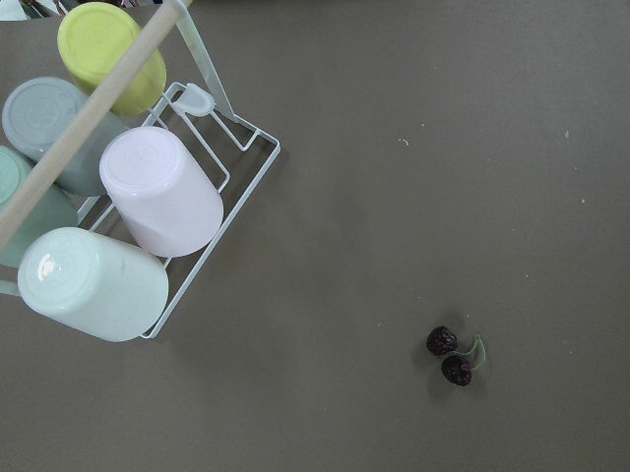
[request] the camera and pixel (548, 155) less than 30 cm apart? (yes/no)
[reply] no
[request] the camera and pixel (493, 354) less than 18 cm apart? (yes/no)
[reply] no
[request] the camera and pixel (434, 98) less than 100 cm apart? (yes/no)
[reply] yes
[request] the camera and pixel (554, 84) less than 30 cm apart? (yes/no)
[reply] no
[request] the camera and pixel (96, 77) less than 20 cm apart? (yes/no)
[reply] no
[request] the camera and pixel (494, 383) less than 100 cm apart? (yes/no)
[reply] yes
